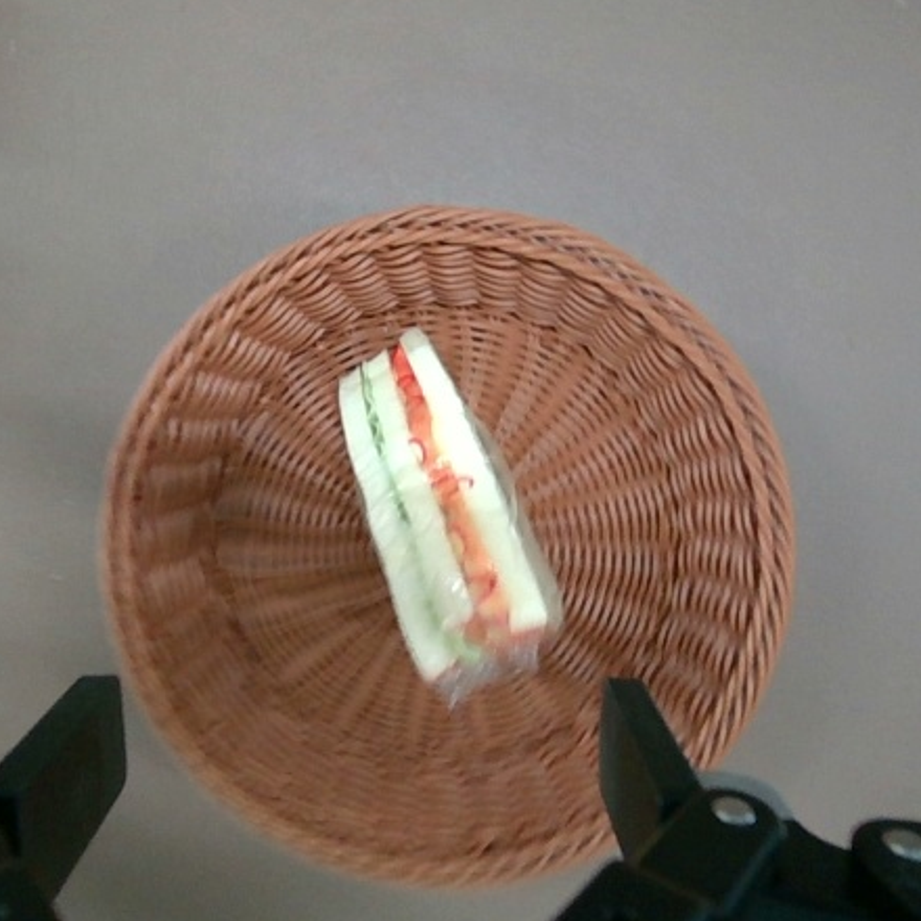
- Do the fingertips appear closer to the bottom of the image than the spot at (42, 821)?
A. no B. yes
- A
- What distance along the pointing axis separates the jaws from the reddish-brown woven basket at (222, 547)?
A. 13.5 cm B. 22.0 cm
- B
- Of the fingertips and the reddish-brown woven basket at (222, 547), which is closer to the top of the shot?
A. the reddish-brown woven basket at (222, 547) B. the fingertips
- A
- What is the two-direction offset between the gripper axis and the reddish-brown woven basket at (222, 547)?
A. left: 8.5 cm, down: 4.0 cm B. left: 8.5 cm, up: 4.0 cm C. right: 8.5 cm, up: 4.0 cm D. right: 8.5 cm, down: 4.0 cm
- A
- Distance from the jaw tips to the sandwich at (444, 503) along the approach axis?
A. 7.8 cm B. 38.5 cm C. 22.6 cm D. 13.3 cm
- D
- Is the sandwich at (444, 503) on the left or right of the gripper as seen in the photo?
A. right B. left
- A
